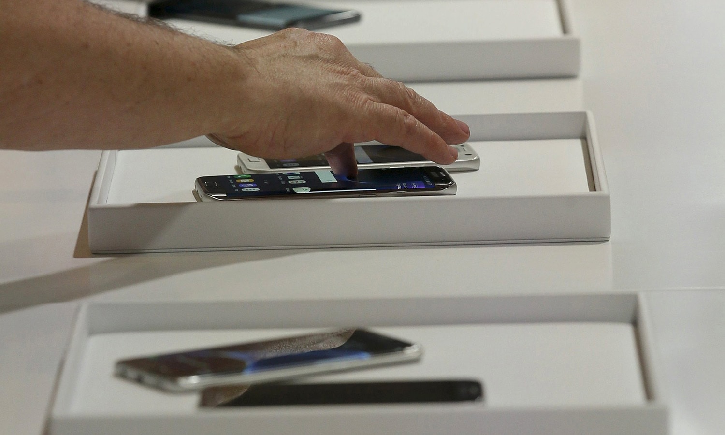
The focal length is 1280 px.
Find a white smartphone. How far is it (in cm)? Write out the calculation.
Pixel: (268, 361)
Edge pixels: (117, 374), (420, 346)
Size in the image = √((420 − 117)² + (374 − 346)²) = 304 px
Actual size ≈ 14.5 cm
Depth = focal length × actual size / size in the image = 1280 × 14.5 / 304 = 61.1 cm
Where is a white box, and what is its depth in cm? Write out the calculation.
Pixel: (483, 206)
Edge pixels: (88, 217), (606, 184)
Size in the image = √((606 − 88)² + (217 − 184)²) = 519 px
Actual size ≈ 30.3 cm
Depth = focal length × actual size / size in the image = 1280 × 30.3 / 519 = 74.7 cm
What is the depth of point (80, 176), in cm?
87.7
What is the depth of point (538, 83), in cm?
96.9
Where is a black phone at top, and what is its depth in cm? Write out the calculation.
Pixel: (327, 183)
Edge pixels: (197, 188), (454, 181)
Size in the image = √((454 − 197)² + (188 − 181)²) = 257 px
Actual size ≈ 15.3 cm
Depth = focal length × actual size / size in the image = 1280 × 15.3 / 257 = 76.2 cm
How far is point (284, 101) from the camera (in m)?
0.735
